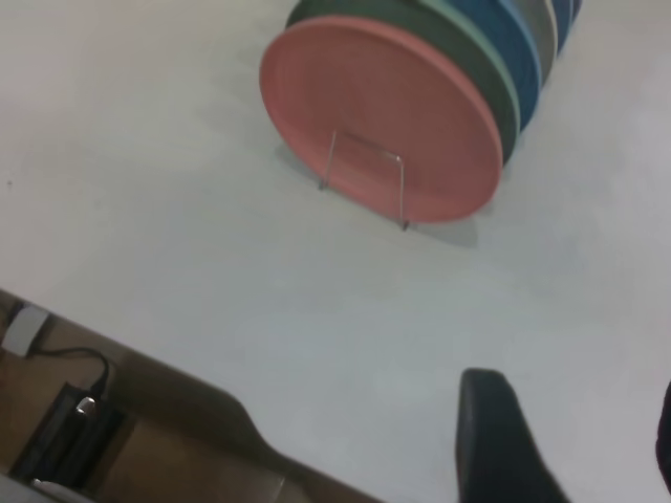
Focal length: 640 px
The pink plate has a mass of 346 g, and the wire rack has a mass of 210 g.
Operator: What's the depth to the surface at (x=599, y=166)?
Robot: Its depth is about 58.3 centimeters.
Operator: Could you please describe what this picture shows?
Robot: A row of colored plates stands upright in a wire rack on a white tabletop, with dark gripper fingers at the lower right and a brown floor with a black object and a cable at the lower left.
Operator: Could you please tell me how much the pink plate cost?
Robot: Sorry, the photo can't show that.
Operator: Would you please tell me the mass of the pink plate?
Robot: 346 g
